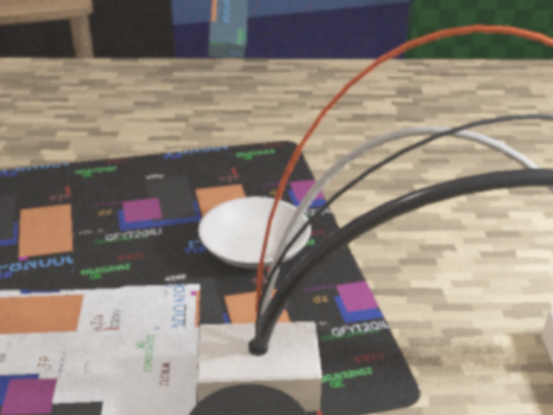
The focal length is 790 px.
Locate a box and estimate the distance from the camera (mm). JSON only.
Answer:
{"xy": [229, 10], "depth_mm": 1117}

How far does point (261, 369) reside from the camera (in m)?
0.609

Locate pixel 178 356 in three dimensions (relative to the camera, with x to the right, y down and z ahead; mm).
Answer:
(-85, 128, 679)

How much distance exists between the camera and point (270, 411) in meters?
0.499

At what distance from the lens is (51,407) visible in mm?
631

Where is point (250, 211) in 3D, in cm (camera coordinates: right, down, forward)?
(-2.7, 0.5, 83.2)

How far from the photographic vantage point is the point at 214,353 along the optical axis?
62.4 cm

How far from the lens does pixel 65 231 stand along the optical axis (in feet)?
2.724

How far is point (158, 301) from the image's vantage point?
0.738 meters

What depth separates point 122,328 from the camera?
708mm

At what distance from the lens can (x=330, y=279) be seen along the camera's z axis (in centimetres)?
76.6
